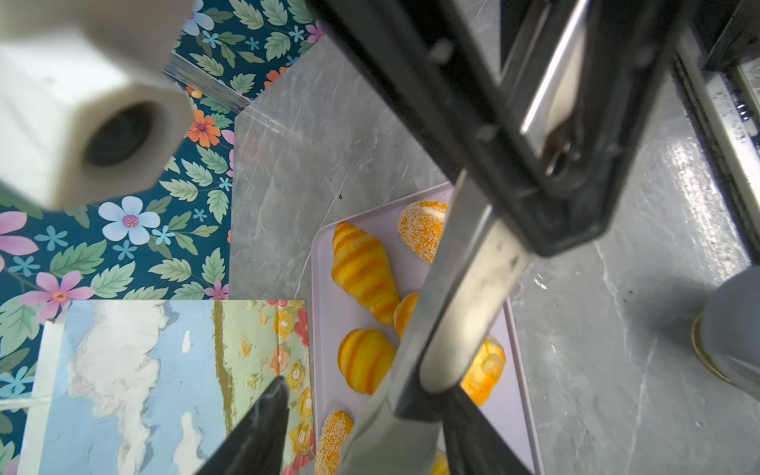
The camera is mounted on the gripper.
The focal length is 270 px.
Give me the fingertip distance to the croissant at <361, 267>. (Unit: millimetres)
About 230 mm.
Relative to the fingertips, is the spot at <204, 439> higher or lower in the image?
Lower.
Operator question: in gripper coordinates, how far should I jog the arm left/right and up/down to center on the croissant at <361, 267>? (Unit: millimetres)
1 mm left; 85 mm down.
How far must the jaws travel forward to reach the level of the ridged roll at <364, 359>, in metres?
About 0.152 m.
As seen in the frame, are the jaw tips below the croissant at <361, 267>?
Yes.
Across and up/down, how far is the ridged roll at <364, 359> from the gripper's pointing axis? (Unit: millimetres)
3 mm right; 161 mm down.
